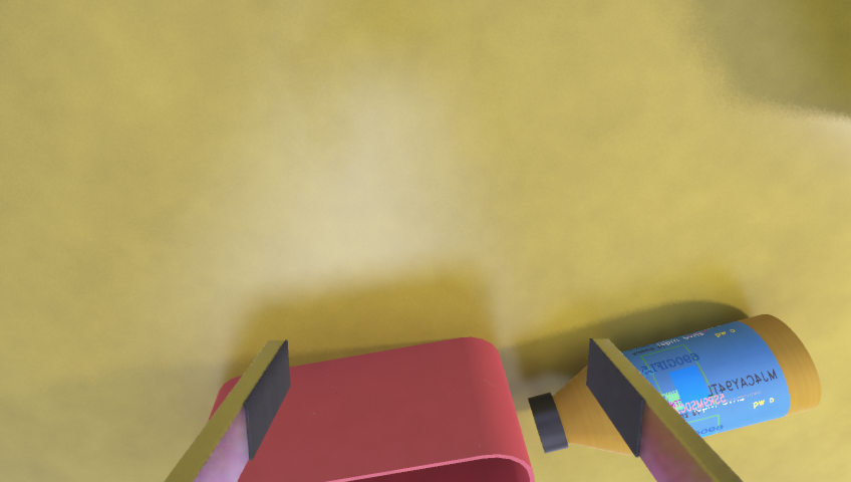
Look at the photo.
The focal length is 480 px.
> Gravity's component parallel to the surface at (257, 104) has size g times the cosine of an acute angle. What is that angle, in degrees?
Approx. 90°
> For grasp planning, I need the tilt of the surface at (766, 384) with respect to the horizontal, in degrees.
Approx. 36°
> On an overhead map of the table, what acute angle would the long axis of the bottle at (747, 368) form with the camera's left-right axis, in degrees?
Approx. 17°
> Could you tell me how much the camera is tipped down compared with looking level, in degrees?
Approx. 58°
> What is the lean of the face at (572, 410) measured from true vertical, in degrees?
Approx. 23°
